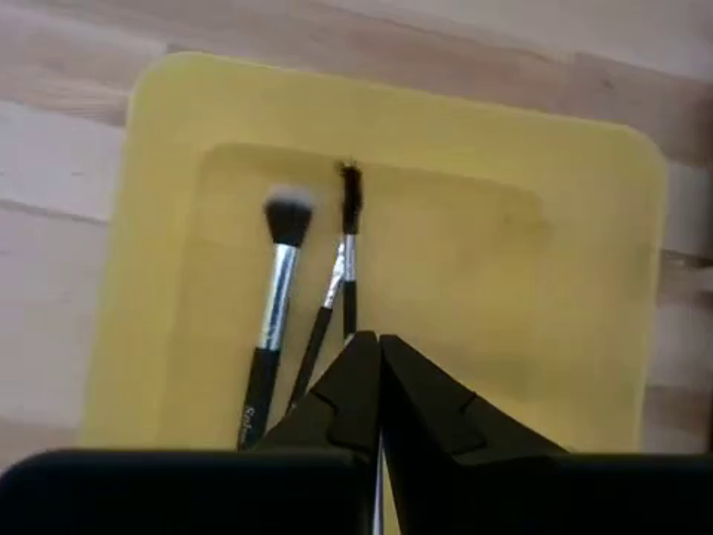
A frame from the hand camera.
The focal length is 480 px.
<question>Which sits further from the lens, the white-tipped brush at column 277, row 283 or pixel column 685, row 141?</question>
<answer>Pixel column 685, row 141 is more distant.</answer>
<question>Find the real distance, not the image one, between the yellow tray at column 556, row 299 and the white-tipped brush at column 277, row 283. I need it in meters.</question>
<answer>Around 0.137 m, point to point.</answer>
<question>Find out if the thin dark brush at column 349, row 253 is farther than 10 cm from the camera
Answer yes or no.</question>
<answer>Yes</answer>
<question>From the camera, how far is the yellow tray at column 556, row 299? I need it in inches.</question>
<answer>9.5 in.</answer>
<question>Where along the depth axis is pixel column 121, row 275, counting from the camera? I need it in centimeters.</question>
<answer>Its depth is about 21.6 cm.</answer>
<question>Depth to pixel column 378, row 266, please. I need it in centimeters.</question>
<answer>About 23.1 cm.</answer>
